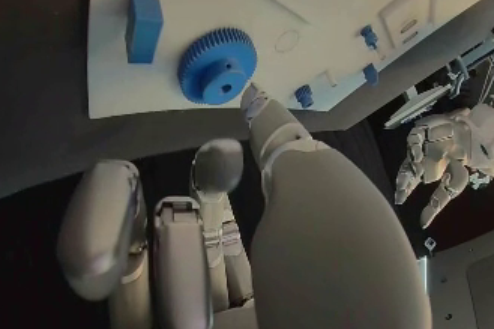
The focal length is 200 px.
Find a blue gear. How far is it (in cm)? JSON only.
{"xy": [219, 63], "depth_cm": 12.2}
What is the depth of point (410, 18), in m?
0.163
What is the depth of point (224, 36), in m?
0.113
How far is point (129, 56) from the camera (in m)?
0.070
